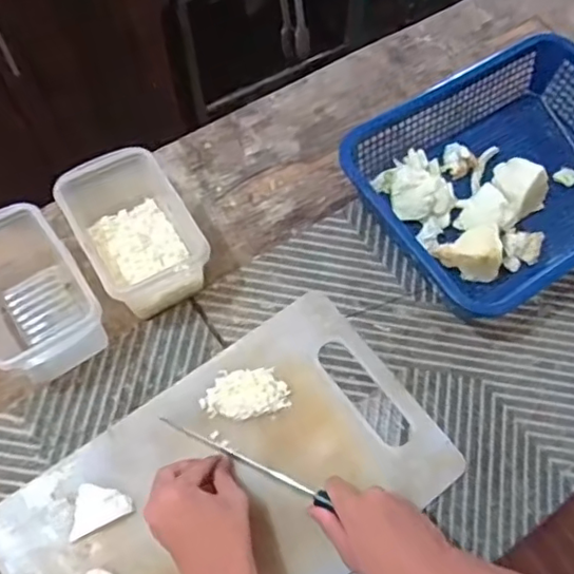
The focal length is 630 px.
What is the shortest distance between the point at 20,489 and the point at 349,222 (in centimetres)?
43.5

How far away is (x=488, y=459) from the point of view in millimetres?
620

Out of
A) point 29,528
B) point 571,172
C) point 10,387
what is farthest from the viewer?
point 571,172

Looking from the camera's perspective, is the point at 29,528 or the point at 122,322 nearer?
the point at 29,528

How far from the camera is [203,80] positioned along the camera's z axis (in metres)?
1.69

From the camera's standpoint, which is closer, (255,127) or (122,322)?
(122,322)

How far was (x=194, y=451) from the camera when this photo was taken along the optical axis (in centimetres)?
61.3

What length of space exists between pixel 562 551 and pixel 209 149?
124.8 centimetres

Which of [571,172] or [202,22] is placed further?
[202,22]

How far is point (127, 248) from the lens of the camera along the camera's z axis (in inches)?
26.47

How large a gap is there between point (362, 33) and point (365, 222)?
104.9 cm

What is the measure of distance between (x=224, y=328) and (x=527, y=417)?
0.33 metres

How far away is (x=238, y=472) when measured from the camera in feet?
1.99

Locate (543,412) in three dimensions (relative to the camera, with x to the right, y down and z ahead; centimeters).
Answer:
(27.1, 13.2, 63.9)

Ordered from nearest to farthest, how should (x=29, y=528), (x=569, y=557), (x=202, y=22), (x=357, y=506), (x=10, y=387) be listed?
(x=357, y=506)
(x=29, y=528)
(x=10, y=387)
(x=569, y=557)
(x=202, y=22)

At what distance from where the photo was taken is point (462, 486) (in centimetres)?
61.0

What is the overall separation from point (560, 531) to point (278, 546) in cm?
111.3

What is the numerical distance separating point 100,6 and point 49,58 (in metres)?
0.14

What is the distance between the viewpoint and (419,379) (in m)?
0.66

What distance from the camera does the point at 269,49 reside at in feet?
5.21

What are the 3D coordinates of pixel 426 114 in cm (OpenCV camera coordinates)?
(16.6, -20.2, 73.9)

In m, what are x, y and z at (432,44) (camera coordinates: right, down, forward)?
(0.203, -0.335, 0.874)

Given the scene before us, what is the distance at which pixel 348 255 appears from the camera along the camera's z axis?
0.71 meters
